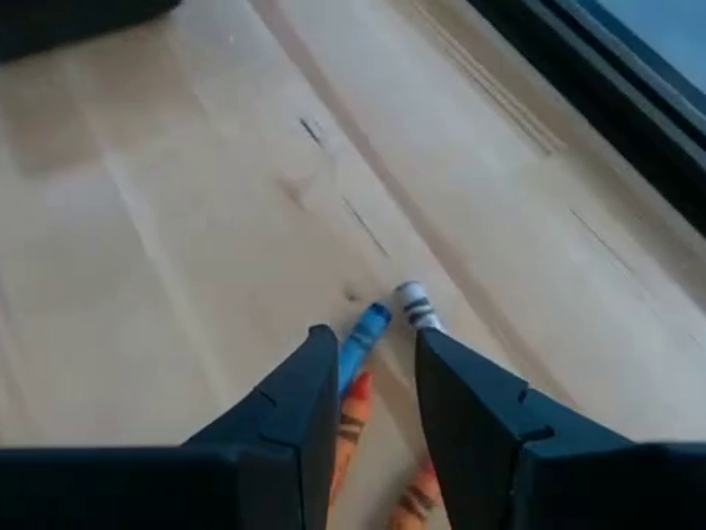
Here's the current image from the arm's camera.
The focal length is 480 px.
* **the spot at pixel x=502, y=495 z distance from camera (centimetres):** 6
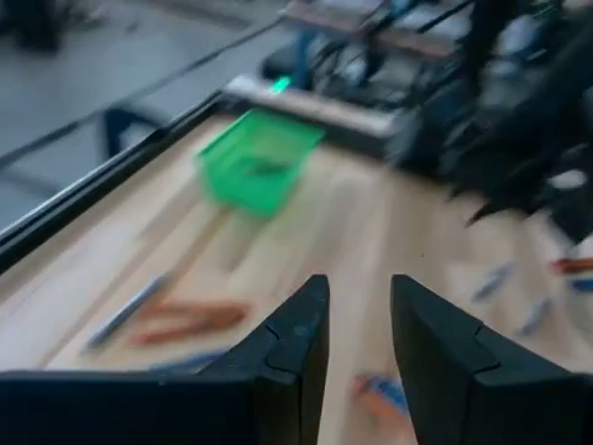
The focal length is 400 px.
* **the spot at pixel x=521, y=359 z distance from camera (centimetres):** 6
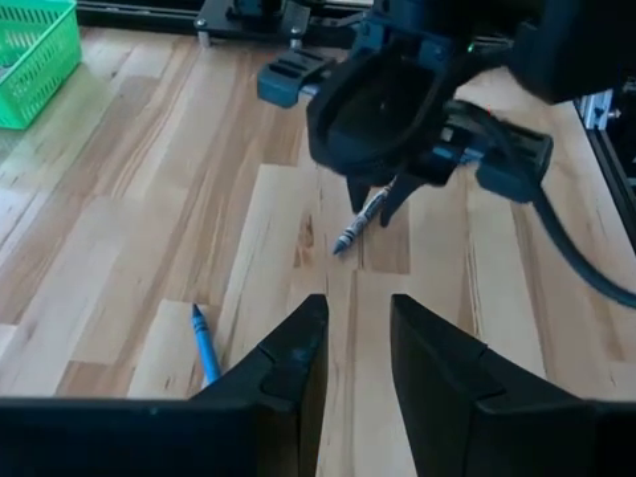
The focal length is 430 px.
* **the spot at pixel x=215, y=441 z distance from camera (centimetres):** 3
